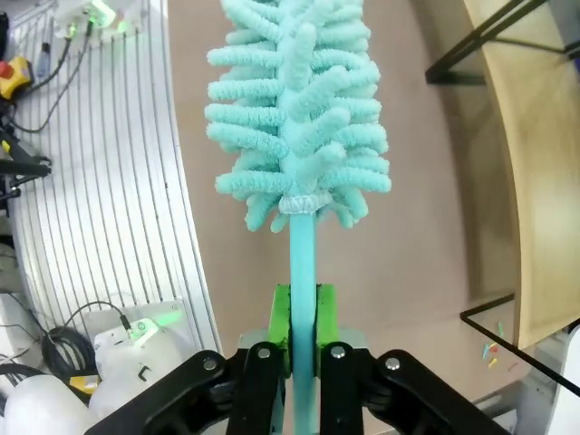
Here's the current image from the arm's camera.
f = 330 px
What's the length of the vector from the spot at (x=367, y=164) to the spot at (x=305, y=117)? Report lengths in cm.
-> 2.7 centimetres
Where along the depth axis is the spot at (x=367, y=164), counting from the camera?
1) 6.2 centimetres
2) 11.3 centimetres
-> 2) 11.3 centimetres
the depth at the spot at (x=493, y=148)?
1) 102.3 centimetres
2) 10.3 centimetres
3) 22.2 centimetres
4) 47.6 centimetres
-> 4) 47.6 centimetres
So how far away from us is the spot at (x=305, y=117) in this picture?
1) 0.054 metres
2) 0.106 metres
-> 2) 0.106 metres
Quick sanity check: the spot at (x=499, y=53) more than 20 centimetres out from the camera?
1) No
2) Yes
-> 2) Yes
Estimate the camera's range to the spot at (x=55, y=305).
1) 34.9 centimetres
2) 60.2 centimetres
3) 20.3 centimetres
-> 2) 60.2 centimetres
